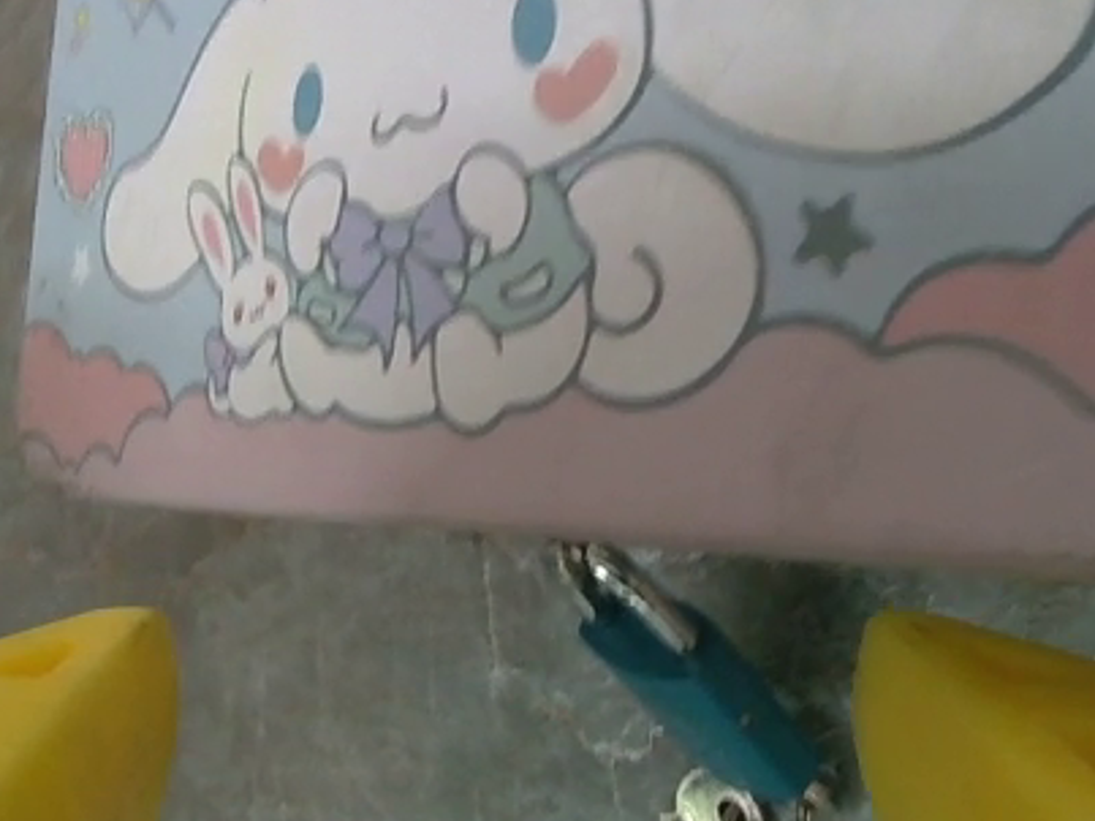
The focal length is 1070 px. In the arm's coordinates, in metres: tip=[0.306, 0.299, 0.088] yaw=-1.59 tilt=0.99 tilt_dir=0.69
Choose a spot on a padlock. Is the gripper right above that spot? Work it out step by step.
Padlock: at (705, 691)
Spot straight below the gripper: (883, 609)
Offset right in the picture ≈ -0.010 m
Offset up in the picture ≈ -0.008 m
Picture right, in the arm's axes = (cos(yaw), sin(yaw)) = (cos(-1.59), sin(-1.59)) = (-0.019, -1.000)
Picture up, in the arm's axes = (-sin(yaw), cos(yaw)) = (1.000, -0.019)
Move = offset right · picture right + offset up · picture up = -0.010 · (-0.019, -1.000) + (-0.008) · (1.000, -0.019) = (-0.008, 0.010) m
Goal = tip + move = (0.306, 0.299) + (-0.008, 0.010) = (0.298, 0.309) m
Distance to move = √((-0.008)² + 0.010²) = 0.013 m
Lined up (within 0.02 m)? 0.013 < 0.02, so yes
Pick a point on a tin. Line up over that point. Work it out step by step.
Tin: at (721, 23)
Spot straight below the gripper: (883, 609)
Offset right in the picture ≈ 0.026 m, after correcting for the viewing angle (in raw pixels, the point is left of the landing spot)
Offset up in the picture ≈ 0.050 m
Picture right, in the arm's axes = (cos(yaw), sin(yaw)) = (cos(-1.59), sin(-1.59)) = (-0.019, -1.000)
Picture up, in the arm's axes = (-sin(yaw), cos(yaw)) = (1.000, -0.019)
Move = offset right · picture right + offset up · picture up = 0.026 · (-0.019, -1.000) + 0.050 · (1.000, -0.019) = (0.050, -0.027) m
Goal = tip + move = (0.306, 0.299) + (0.050, -0.027) = (0.356, 0.272) m
Distance to move = √(0.050² + (-0.027)²) = 0.057 m
Lined up before moving (within 0.02 m)? 0.057 ≥ 0.02, so no
